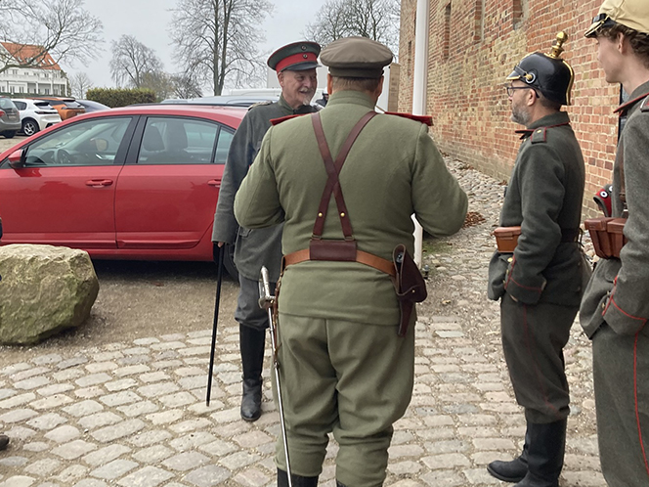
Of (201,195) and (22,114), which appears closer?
(201,195)

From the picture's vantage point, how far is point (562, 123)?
9.92ft

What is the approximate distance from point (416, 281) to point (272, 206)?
58cm

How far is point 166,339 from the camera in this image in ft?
18.2

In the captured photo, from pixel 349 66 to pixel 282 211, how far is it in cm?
58

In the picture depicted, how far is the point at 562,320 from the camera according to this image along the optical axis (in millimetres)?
3045

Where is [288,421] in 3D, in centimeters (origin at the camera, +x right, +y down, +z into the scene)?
(-13, 63, 268)

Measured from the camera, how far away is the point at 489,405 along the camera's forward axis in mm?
4352

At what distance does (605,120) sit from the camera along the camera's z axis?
316 inches

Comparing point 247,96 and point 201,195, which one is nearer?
point 201,195

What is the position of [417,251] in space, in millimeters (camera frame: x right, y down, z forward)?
(848, 77, 6990)

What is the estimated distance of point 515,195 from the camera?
3061mm

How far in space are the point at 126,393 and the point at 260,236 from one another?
4.39ft

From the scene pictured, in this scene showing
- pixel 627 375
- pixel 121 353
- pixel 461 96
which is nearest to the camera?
pixel 627 375

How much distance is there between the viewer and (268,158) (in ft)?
8.67

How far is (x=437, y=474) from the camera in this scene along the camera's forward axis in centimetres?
348

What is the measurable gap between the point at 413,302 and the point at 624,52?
3.30 ft

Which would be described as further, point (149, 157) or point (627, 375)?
point (149, 157)

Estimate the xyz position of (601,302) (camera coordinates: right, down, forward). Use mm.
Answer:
(842, 181, 2355)

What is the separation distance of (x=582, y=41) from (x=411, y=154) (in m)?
7.04

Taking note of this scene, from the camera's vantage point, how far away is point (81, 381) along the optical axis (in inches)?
185

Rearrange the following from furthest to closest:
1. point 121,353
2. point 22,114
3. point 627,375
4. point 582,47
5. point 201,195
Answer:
point 22,114 → point 582,47 → point 201,195 → point 121,353 → point 627,375

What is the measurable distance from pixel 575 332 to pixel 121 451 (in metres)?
3.37
